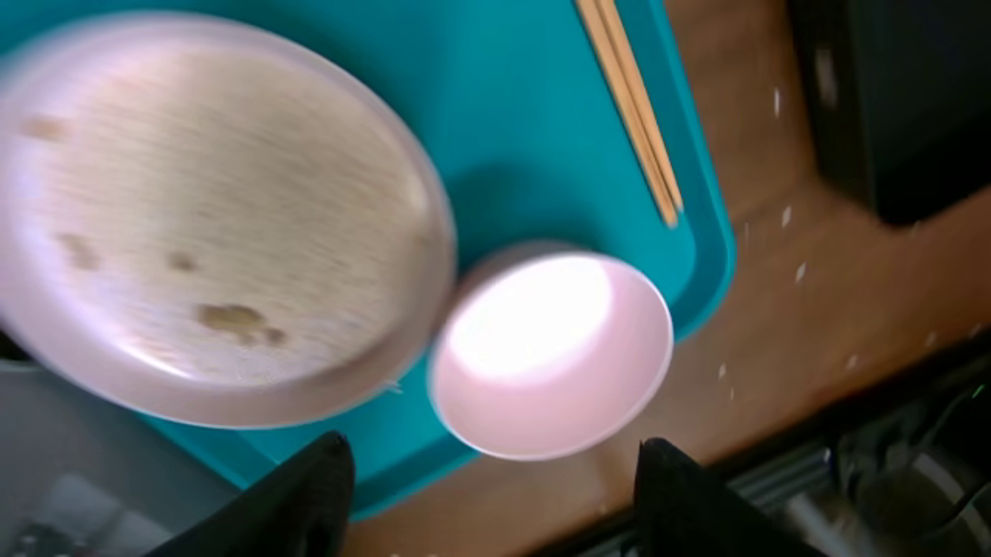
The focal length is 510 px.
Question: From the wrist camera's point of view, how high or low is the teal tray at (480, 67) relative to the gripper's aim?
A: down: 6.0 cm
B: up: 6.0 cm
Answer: B

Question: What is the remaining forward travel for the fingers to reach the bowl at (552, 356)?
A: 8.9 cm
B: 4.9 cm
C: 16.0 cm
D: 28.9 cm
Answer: C

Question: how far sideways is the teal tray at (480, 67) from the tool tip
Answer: Left: 0.6 cm

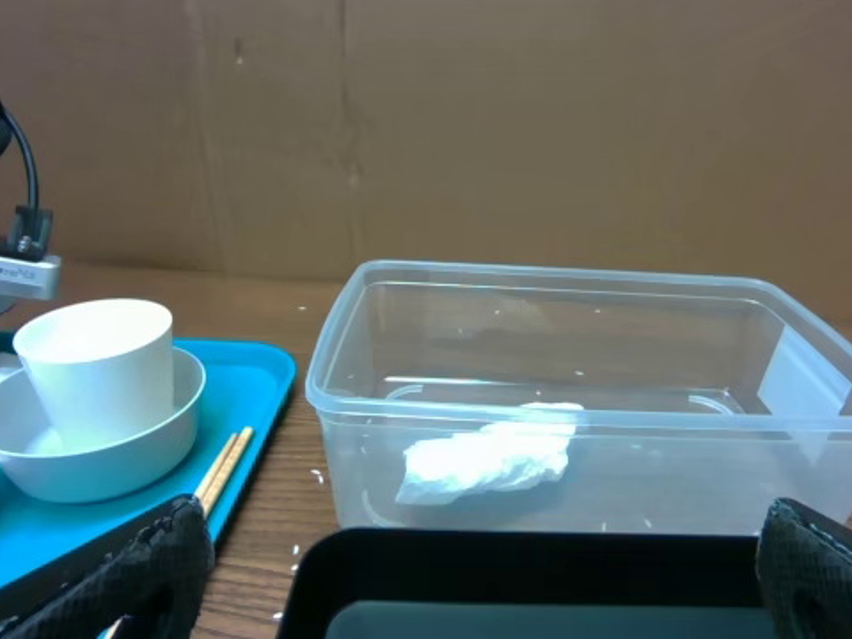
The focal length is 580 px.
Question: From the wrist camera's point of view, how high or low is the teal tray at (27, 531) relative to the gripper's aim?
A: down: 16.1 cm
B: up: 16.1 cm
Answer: A

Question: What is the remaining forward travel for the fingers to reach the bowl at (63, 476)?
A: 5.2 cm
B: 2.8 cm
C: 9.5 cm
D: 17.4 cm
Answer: D

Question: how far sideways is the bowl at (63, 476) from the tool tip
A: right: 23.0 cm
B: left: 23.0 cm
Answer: B

